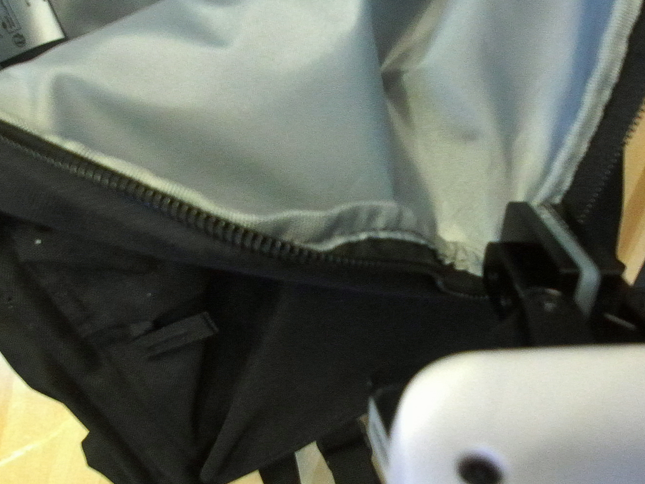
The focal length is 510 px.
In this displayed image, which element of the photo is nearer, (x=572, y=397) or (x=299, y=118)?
(x=572, y=397)

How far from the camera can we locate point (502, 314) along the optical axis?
0.142 m

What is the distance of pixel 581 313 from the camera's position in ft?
0.384

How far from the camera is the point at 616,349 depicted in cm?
9.1

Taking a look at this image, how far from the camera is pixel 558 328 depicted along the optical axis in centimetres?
11.0

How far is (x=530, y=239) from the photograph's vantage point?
14.6 centimetres

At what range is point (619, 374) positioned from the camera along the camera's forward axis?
8.3cm

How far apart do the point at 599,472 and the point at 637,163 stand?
14.83 inches

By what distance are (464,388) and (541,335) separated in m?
0.033

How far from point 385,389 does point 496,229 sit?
0.088 m

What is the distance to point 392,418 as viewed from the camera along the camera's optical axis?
0.088 m

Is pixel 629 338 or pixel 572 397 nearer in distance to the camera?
pixel 572 397

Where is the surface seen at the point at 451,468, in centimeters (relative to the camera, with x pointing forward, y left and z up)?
(7.0, -1.8, -3.1)

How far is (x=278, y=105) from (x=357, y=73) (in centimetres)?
2.8

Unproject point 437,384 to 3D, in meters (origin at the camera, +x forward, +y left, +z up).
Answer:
(0.086, -0.019, -0.024)

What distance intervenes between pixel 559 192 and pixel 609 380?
89 mm

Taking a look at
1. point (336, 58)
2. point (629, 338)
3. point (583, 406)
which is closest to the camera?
point (583, 406)

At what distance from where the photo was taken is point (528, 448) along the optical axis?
71 mm

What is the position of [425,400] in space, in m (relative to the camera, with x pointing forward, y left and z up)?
(0.083, -0.017, -0.026)

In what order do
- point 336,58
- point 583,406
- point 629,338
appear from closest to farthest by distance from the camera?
point 583,406 < point 629,338 < point 336,58

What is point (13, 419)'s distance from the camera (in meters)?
0.291

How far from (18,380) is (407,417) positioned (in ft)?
0.902

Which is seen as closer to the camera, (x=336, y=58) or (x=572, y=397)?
(x=572, y=397)
